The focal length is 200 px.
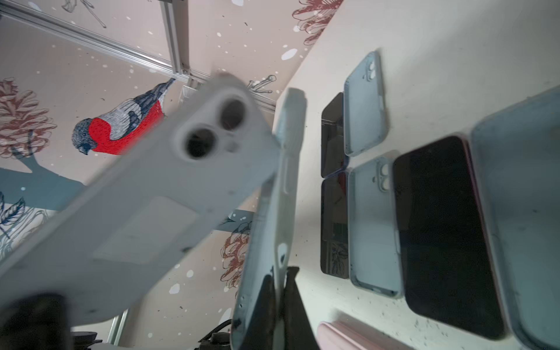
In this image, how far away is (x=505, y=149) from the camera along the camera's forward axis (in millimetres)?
150

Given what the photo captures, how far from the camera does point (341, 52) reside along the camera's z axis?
1.377 feet

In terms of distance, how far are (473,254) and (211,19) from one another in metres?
0.749

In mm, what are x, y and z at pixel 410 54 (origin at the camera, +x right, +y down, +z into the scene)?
(169, -141, 254)

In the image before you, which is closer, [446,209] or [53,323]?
[53,323]

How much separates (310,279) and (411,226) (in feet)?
0.701

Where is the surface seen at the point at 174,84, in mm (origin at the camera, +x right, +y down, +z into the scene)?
(-419, -329, 789)

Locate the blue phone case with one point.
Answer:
[273,212]

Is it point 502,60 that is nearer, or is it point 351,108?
point 502,60

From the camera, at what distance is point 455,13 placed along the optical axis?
21.1 centimetres

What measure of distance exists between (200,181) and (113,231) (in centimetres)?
4.1

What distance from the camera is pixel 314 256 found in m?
0.353

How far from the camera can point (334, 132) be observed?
37.1cm

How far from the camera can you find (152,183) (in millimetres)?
85

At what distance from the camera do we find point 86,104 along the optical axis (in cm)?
67.6

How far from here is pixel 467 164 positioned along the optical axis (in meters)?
0.165

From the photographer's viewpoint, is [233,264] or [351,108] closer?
[351,108]

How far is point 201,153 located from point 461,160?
20.8cm
